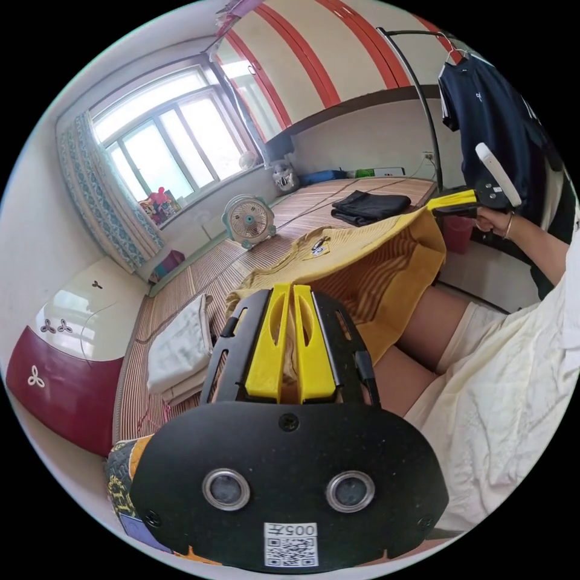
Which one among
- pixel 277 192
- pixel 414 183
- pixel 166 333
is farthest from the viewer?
pixel 277 192

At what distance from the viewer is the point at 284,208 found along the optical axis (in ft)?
5.566

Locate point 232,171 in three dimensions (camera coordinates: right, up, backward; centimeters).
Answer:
(-95.1, 191.2, -219.8)

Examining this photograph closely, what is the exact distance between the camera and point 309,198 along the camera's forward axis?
5.288 feet

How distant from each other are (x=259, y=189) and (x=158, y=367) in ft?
8.078

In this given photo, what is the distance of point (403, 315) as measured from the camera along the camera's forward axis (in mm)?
387

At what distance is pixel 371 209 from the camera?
85.4cm

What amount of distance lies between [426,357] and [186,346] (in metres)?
0.805

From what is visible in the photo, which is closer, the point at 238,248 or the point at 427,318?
the point at 427,318

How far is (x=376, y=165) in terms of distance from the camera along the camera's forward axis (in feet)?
4.869

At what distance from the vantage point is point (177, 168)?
1690mm

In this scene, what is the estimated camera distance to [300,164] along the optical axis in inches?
85.71

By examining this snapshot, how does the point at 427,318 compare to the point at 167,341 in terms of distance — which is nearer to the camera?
the point at 427,318

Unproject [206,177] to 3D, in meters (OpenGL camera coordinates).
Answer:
(-1.296, 1.706, -2.011)

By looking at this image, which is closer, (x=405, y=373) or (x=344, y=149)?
(x=405, y=373)

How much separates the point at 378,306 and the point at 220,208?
2.341 meters

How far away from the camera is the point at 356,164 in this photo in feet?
5.407

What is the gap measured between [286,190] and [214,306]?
2009 mm

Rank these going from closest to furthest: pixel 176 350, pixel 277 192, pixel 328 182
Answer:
pixel 176 350, pixel 328 182, pixel 277 192

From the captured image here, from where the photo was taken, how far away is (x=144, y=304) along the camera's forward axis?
54.86 inches

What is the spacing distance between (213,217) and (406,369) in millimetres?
2480

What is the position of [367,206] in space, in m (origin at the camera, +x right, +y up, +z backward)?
(0.457, 0.529, -0.915)

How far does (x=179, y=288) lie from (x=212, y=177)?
72.62 inches
